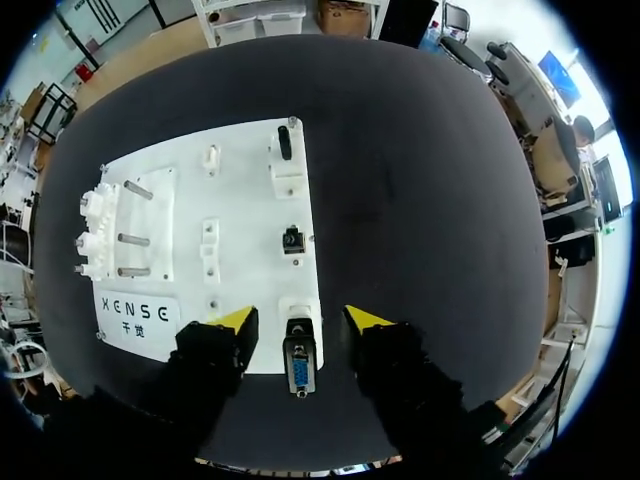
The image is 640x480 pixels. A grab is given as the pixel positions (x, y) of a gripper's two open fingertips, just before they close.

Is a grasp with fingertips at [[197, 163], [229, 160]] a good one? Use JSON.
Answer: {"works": true}

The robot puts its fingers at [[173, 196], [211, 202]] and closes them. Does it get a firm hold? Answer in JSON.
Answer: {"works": false, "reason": "misses"}

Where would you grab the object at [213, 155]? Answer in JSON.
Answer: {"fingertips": [[198, 160], [228, 158]]}

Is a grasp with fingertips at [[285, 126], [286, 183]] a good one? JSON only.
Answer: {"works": true}

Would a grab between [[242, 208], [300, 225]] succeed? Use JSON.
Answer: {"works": false, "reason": "misses"}

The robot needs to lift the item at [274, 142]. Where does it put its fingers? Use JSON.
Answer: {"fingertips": [[265, 152], [306, 148]]}

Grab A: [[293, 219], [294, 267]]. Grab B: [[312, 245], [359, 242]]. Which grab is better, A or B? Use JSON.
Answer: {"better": "A", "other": "misses"}

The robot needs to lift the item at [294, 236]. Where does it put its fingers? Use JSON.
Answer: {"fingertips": [[270, 244], [318, 242]]}

